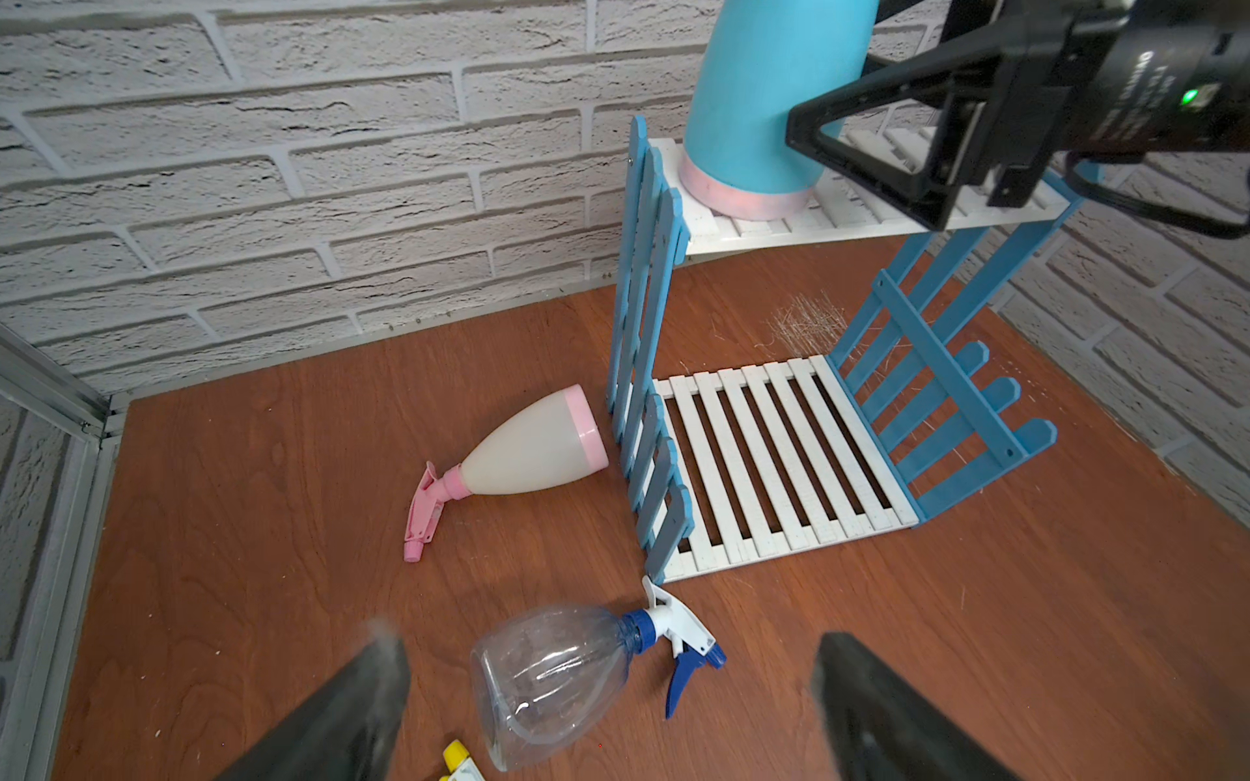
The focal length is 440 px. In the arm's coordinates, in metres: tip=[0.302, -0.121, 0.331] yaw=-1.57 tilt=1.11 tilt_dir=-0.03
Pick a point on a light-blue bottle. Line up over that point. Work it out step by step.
Light-blue bottle: pixel (788, 50)
Going straight down, the gripper lands at: (591, 721)
Offset right in the picture ~ 0.076 m
Offset up in the picture ~ 0.223 m
Picture right, in the arm's axes = (cos(yaw), sin(yaw)) = (cos(-1.57), sin(-1.57)) = (0.001, -1.000)
Picture up, in the arm's axes = (-sin(yaw), cos(yaw)) = (1.000, 0.001)
Move = offset right * picture right + offset up * picture up = 0.076 * (0.001, -1.000) + 0.223 * (1.000, 0.001) = (0.223, -0.076) m
New position = tip + move = (0.302, -0.121) + (0.223, -0.076) = (0.525, -0.197) m
Distance to move = sqrt(0.223**2 + (-0.076)**2) = 0.236 m
Lined up before moving (within 0.02 m)? 0.236 >= 0.02, so no
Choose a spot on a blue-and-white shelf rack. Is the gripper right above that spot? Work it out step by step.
Blue-and-white shelf rack: pixel (674, 229)
Going straight down, the gripper lands at: (591, 721)
Offset right in the picture ~ 0.035 m
Offset up in the picture ~ 0.202 m
Picture right, in the arm's axes = (cos(yaw), sin(yaw)) = (cos(-1.57), sin(-1.57)) = (0.001, -1.000)
Picture up, in the arm's axes = (-sin(yaw), cos(yaw)) = (1.000, 0.001)
Move = offset right * picture right + offset up * picture up = 0.035 * (0.001, -1.000) + 0.202 * (1.000, 0.001) = (0.202, -0.035) m
New position = tip + move = (0.302, -0.121) + (0.202, -0.035) = (0.504, -0.156) m
Distance to move = sqrt(0.202**2 + (-0.035)**2) = 0.205 m
Lined up (within 0.02 m)? 0.205 >= 0.02, so no
